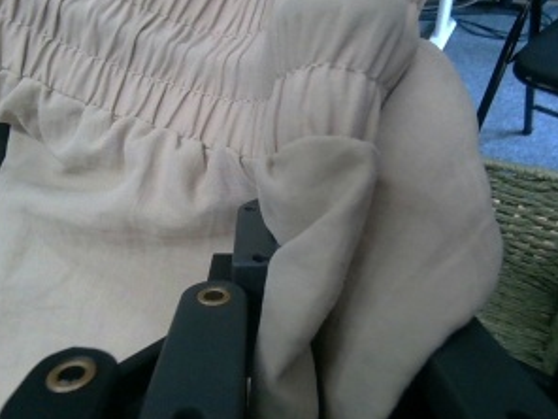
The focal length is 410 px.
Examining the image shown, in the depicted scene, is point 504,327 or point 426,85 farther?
point 504,327

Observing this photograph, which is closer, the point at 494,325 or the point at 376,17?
the point at 376,17

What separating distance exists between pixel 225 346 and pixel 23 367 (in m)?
0.091

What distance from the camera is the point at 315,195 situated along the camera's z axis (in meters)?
0.068

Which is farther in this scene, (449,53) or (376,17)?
(449,53)

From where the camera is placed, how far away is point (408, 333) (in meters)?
0.062

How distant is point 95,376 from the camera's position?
56 millimetres

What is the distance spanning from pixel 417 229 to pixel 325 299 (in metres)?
0.018

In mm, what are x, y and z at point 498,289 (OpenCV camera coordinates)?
(170, 62, 326)

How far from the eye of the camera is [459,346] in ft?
0.205

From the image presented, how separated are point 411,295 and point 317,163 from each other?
25mm

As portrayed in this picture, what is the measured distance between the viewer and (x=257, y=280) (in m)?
0.082

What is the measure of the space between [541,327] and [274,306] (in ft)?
1.011

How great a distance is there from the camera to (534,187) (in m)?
0.257

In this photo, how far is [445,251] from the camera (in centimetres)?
6.3

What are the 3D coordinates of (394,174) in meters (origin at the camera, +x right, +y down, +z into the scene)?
(0.018, -0.006, 0.066)

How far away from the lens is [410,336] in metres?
0.062
